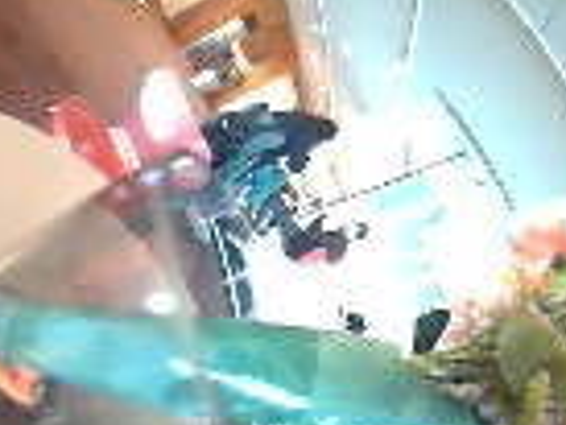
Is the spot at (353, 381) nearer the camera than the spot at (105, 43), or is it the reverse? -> spot at (353, 381)
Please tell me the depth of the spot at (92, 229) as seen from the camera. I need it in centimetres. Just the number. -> 7.3
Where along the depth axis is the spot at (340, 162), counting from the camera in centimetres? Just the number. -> 574.8
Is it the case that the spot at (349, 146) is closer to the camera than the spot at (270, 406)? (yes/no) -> No
